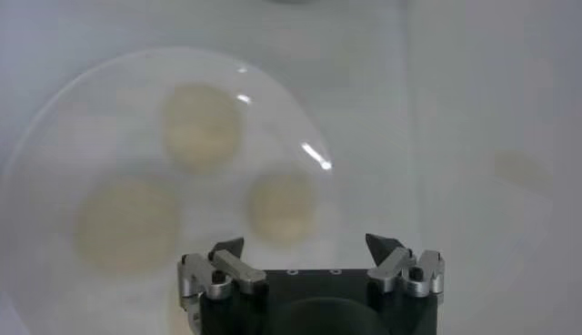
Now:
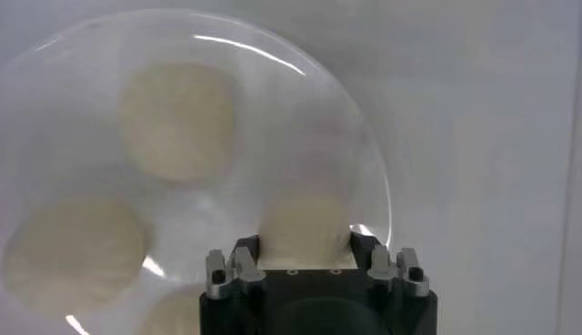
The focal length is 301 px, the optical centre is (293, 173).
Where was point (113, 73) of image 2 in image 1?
[155, 90]
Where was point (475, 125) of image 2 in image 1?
[371, 138]
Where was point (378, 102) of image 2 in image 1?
[319, 121]
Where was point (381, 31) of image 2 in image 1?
[316, 78]
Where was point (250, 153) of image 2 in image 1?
[247, 152]
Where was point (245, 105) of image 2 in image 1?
[242, 118]
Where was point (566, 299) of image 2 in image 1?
[432, 246]
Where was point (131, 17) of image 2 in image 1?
[172, 53]
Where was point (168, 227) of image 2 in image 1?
[191, 208]
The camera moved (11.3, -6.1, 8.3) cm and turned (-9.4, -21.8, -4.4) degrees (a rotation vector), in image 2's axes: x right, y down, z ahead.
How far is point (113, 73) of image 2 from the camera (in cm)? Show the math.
Match in image 1: (155, 90)
Lens distortion: small
With the camera's turn undone = (155, 90) rotated by (9.4, 21.8, 4.4) degrees = (282, 38)
Shift in x = 282 − 113 = 169 px
Pixels from centre = 282 − 293 = -11 px
Depth = (focal length × move right − pixels from centre × move ahead) / shift = (301 × 11.3 − (-11) × 8.3) / 169 = (3401.3 − (-91.3)) / 169 = 3492.6 / 169 = 20.7 cm
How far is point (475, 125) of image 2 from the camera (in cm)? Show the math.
Match in image 1: (371, 138)
Lens distortion: small
With the camera's turn undone = (371, 138) rotated by (9.4, 21.8, 4.4) degrees = (526, 86)
Shift in x = 526 − 475 = 51 px
Pixels from centre = 526 − 293 = 233 px
Depth = (focal length × move right − pixels from centre × move ahead) / shift = (301 × 11.3 − 233 × 8.3) / 51 = (3401.3 − 1933.9) / 51 = 1467.4 / 51 = 28.8 cm
